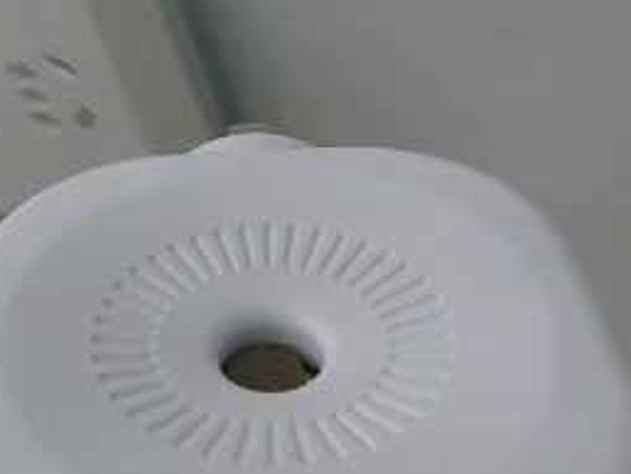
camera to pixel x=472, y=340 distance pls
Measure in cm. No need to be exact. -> About 8 cm from the camera.
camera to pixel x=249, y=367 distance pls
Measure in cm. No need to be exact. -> About 9 cm from the camera.
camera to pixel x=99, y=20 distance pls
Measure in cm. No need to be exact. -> About 23 cm from the camera.
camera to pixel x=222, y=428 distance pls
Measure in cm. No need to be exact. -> About 7 cm from the camera.
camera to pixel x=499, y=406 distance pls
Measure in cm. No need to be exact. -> About 7 cm from the camera.
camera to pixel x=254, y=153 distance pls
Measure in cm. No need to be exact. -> About 10 cm from the camera.
